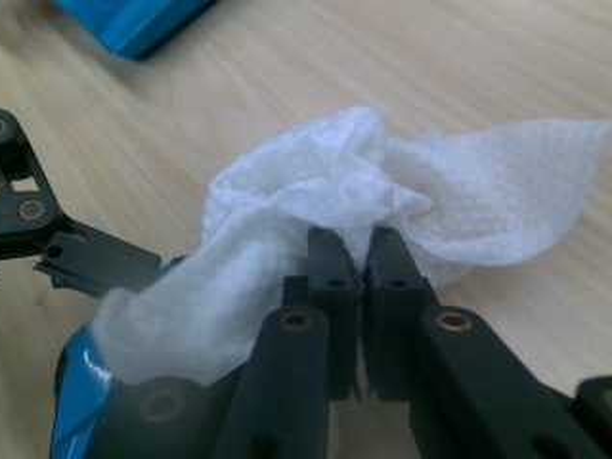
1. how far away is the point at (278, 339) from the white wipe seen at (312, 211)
roughly 35 mm
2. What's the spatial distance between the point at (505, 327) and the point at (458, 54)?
roughly 102 mm
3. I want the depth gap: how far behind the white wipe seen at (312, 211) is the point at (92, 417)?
roughly 23 mm
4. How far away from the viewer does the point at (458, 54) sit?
roughly 154 mm
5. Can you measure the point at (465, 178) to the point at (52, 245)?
roughly 94 mm
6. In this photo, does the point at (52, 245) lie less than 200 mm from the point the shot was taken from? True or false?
true
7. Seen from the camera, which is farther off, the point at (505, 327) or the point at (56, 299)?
the point at (56, 299)
